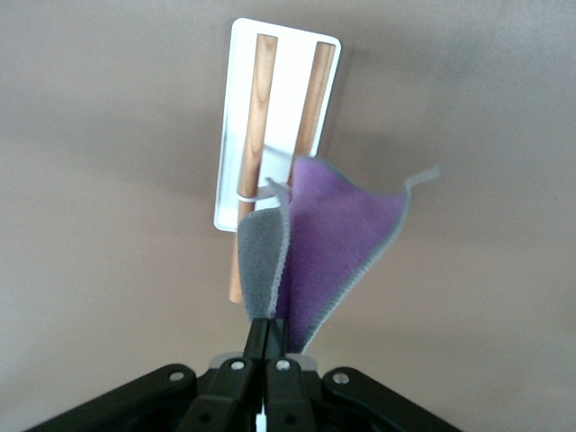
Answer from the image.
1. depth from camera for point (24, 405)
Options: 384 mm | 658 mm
658 mm
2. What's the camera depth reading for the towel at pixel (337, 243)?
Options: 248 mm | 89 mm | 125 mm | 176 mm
176 mm
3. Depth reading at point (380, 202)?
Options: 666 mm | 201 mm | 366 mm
201 mm
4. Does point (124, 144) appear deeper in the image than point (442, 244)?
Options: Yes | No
No
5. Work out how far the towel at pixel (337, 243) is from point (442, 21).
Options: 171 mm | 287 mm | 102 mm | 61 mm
287 mm
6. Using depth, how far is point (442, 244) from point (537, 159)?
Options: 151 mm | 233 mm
151 mm
